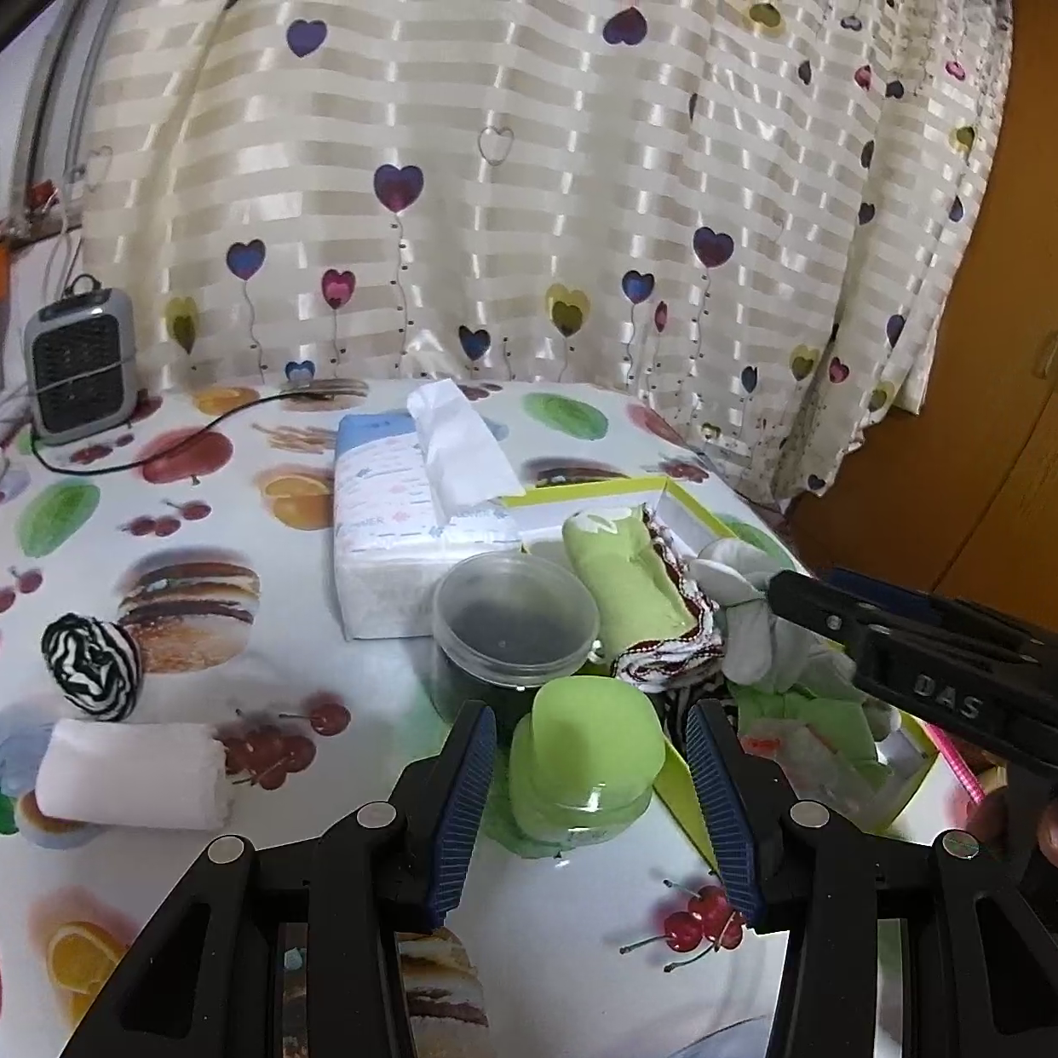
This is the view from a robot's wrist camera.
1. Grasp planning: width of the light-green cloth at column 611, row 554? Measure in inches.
It measures about 1.5 in.
